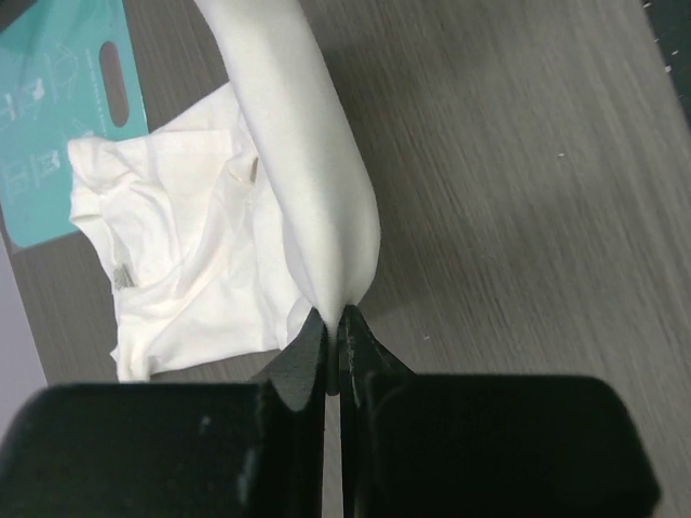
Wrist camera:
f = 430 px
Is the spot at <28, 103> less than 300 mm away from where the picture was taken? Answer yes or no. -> no
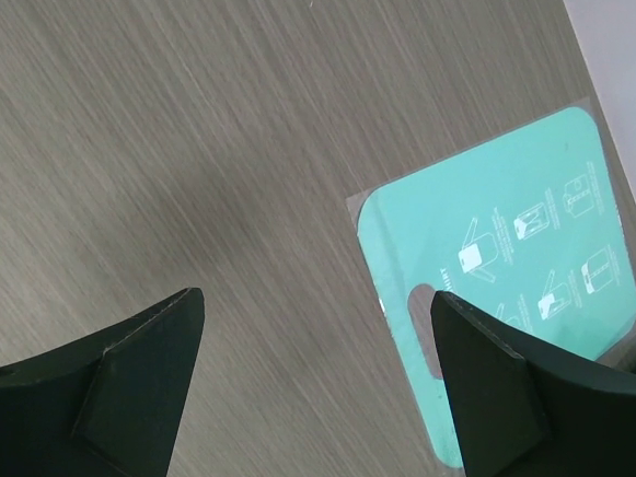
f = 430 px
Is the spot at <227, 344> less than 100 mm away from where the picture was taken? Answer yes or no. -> no
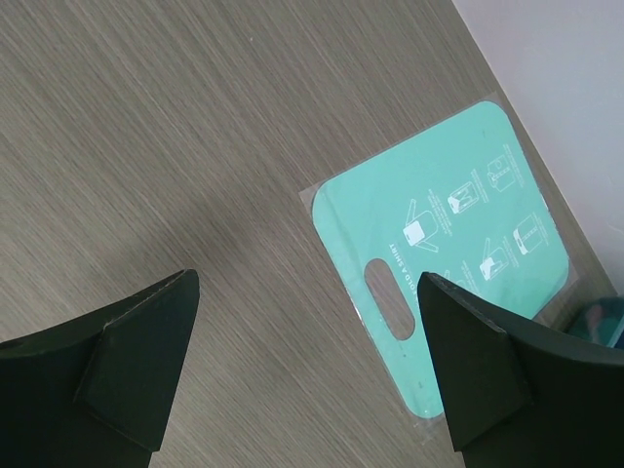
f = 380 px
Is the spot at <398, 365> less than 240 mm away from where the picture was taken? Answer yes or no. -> no
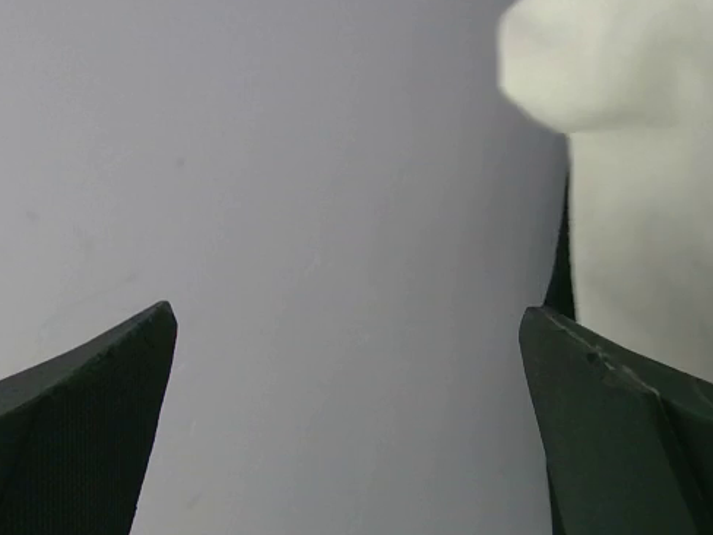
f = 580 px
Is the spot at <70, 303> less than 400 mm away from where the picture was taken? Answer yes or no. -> yes
